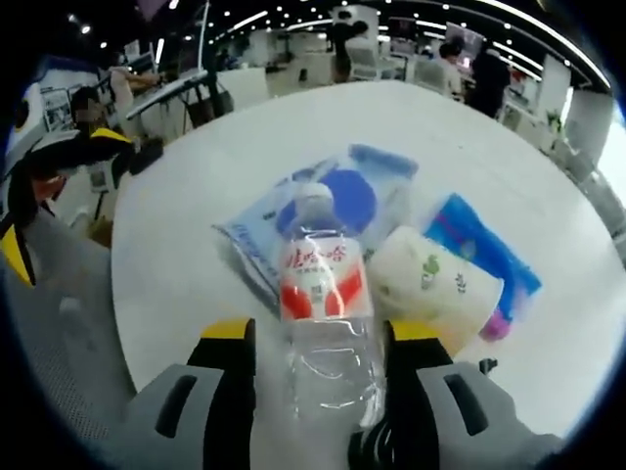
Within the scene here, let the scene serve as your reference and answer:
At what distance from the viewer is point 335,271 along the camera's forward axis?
4.36 inches

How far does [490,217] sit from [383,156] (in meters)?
0.167

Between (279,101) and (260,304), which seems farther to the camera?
(279,101)

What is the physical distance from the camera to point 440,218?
0.163 meters

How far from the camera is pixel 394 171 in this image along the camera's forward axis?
229 mm

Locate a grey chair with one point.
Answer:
(60, 304)

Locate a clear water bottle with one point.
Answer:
(318, 283)

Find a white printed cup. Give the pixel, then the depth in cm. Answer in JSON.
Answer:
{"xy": [435, 279], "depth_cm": 10.1}

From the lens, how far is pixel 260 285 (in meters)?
0.150

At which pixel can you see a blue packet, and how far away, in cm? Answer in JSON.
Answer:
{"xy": [479, 240], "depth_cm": 14.4}

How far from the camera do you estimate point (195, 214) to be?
223mm

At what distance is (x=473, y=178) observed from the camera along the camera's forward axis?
0.254m

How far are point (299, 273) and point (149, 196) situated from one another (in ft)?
1.059

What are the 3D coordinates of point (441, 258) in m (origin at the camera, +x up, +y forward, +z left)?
(-0.017, 0.107, -0.074)

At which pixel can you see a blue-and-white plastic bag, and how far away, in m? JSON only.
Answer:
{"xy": [358, 196], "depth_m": 0.211}

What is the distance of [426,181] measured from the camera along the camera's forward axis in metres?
0.245

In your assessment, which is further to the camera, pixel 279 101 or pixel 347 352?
pixel 279 101

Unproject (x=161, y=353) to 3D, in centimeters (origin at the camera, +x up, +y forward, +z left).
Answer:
(-10.8, 11.9, 13.6)

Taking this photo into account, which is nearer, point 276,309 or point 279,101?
point 276,309

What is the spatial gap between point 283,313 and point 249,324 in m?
0.020

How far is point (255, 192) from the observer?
24.1 cm

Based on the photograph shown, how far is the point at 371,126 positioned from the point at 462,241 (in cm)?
29.5
